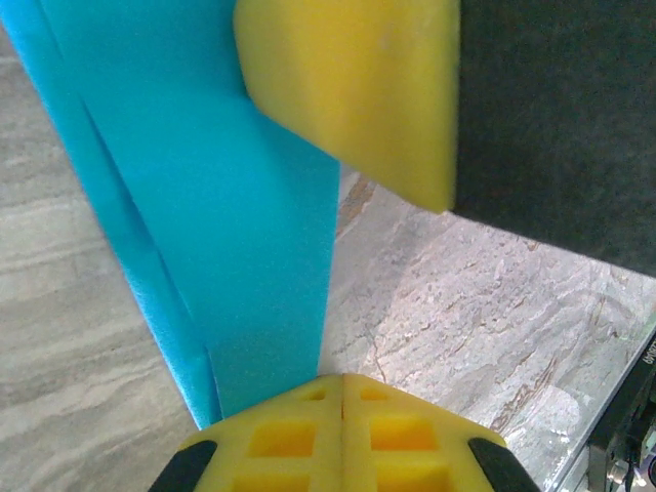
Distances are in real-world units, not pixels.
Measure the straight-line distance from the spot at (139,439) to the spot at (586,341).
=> 8.2 in.
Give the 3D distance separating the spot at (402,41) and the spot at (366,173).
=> 0.6 in.
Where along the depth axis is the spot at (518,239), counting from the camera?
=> 5.3 in.
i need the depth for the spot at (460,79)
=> 1.5 in.
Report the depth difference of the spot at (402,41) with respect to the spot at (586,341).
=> -6.4 in.
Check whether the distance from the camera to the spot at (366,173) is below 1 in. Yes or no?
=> No.
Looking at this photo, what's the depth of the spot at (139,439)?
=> 2.7 in.
